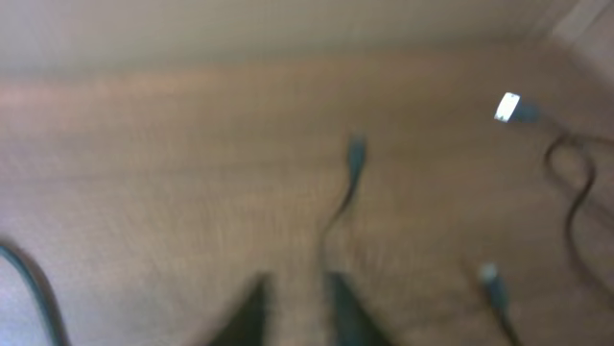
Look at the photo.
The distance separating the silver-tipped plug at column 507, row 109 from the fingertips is 29.0 cm.
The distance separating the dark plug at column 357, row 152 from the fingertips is 16.1 cm.
